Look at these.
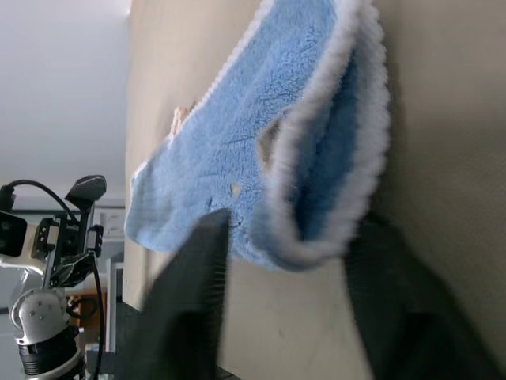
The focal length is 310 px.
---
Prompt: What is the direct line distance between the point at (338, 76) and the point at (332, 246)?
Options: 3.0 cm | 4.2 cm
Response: 4.2 cm

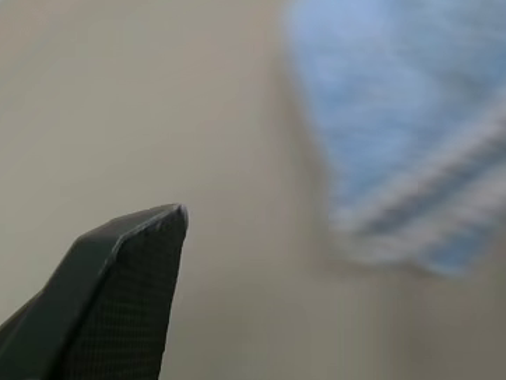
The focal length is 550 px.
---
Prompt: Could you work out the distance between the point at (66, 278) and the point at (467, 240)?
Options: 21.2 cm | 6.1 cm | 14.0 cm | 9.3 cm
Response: 14.0 cm

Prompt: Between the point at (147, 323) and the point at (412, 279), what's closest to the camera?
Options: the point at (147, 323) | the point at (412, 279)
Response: the point at (147, 323)

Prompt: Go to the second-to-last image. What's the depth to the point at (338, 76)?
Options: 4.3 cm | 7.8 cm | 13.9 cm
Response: 7.8 cm

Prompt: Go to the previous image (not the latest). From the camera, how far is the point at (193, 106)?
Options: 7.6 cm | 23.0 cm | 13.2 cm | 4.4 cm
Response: 23.0 cm

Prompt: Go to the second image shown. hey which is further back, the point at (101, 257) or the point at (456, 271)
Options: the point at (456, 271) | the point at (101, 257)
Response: the point at (456, 271)

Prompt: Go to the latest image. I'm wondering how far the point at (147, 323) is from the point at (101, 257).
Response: 1.6 cm

